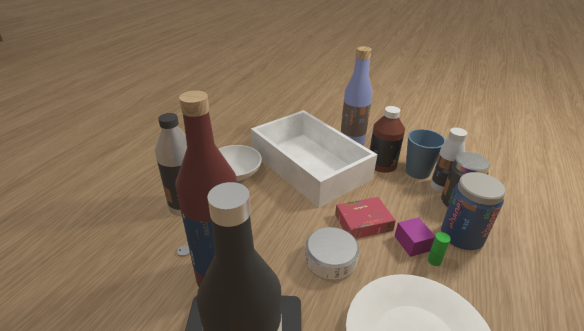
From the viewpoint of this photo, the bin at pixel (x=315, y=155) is 84.2 cm away.
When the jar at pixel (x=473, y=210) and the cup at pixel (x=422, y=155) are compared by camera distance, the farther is the cup.
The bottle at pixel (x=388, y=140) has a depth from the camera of 75.0 cm.
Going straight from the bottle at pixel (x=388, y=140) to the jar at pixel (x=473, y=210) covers 23.3 cm.
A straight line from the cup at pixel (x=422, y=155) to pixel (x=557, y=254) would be 27.7 cm long.
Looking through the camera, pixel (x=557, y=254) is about 61.9 cm away.
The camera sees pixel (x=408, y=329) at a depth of 50.2 cm.
